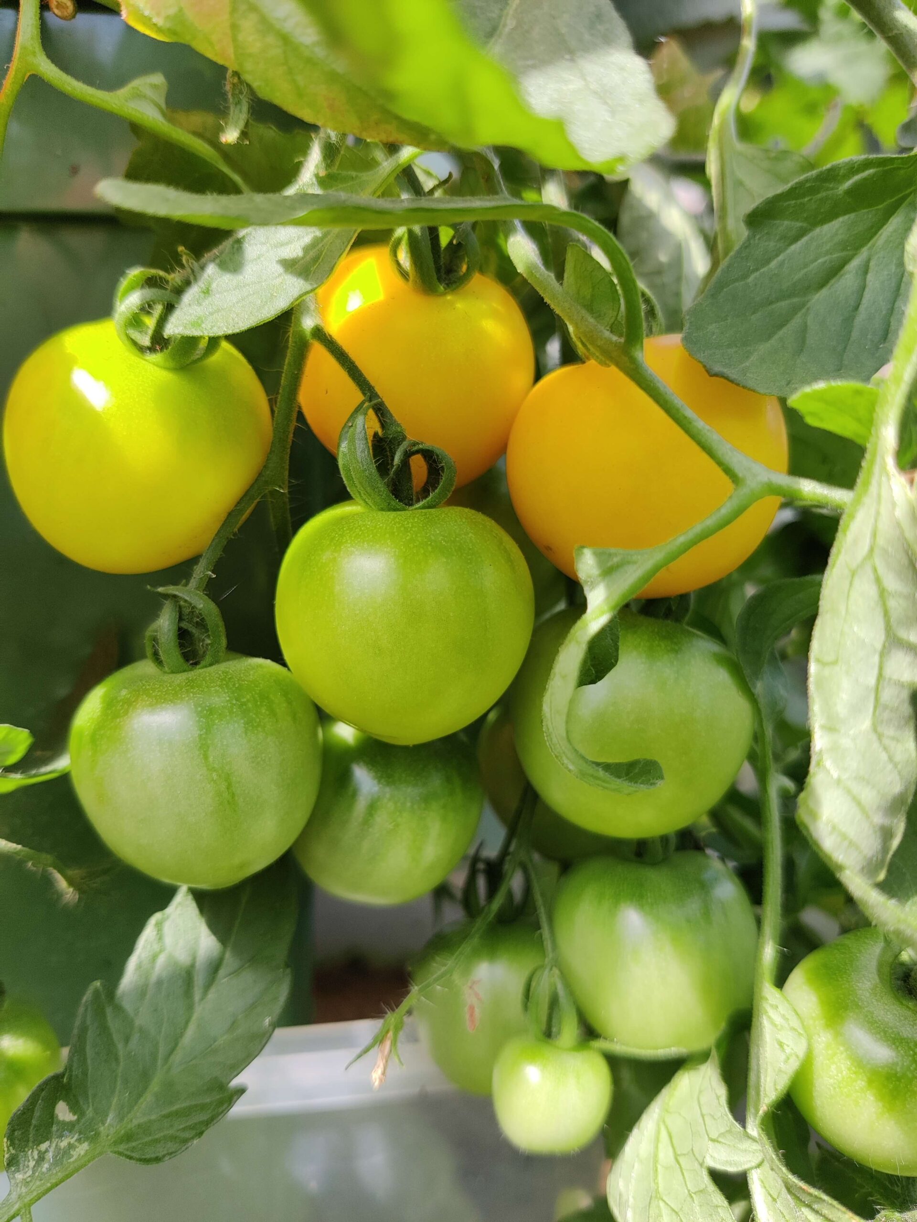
how wide the tomato near 638,465 is? -> 4.3 centimeters
What's the grasp width for the green tomato near 404,617? -> 3.7 centimeters
Which object has the greater depth, the green leaf near 276,258 or the tomato near 638,465? -> The tomato
